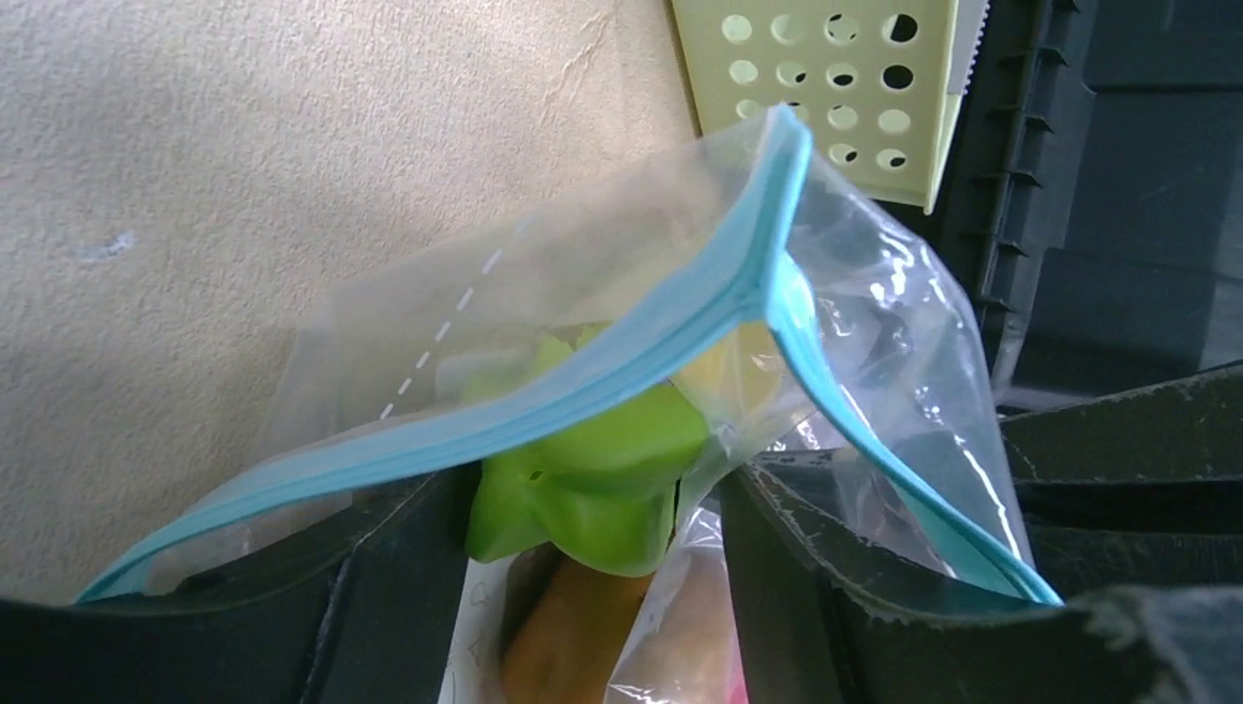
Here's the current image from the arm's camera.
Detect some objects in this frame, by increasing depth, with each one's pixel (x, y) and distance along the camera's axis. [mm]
yellow perforated plastic basket: [869, 78]; 183 mm
brown potato: [567, 651]; 183 mm
black plastic crate: [1089, 214]; 263 mm

